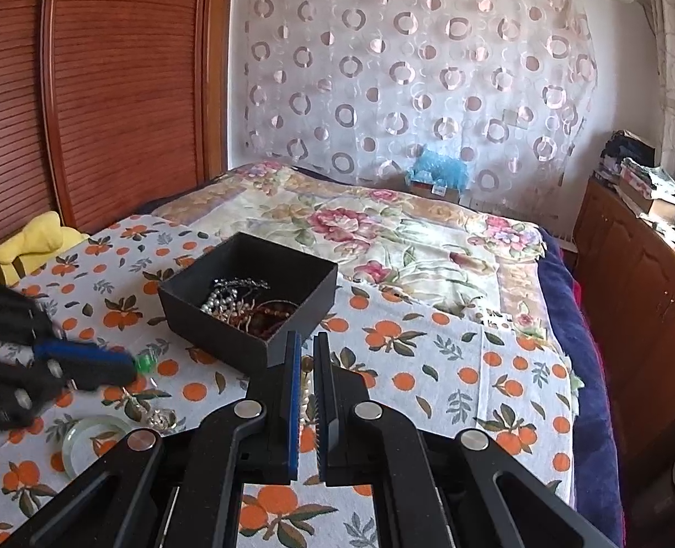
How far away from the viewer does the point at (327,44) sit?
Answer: Close to 69.4 in.
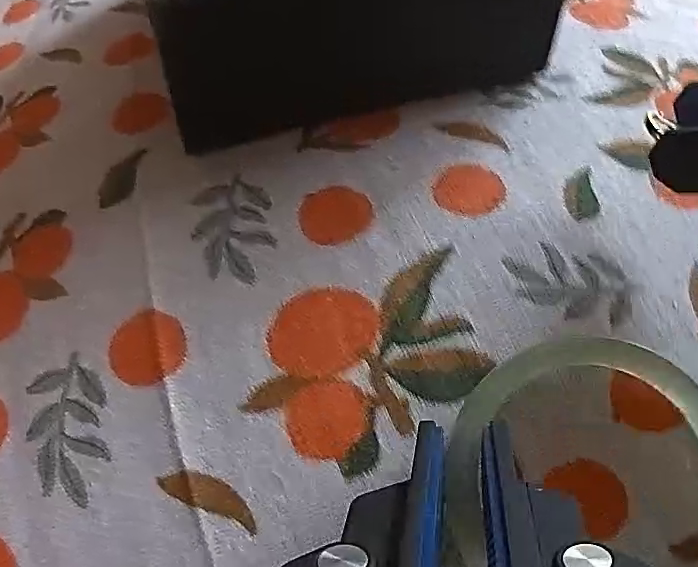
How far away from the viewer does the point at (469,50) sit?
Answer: Close to 7.2 in.
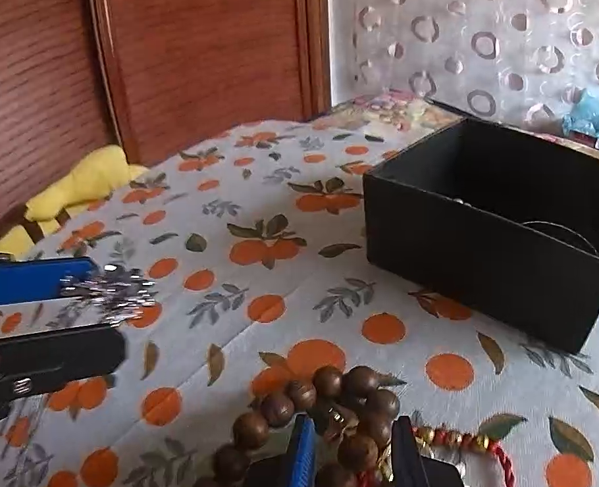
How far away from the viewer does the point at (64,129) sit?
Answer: Close to 30.4 in.
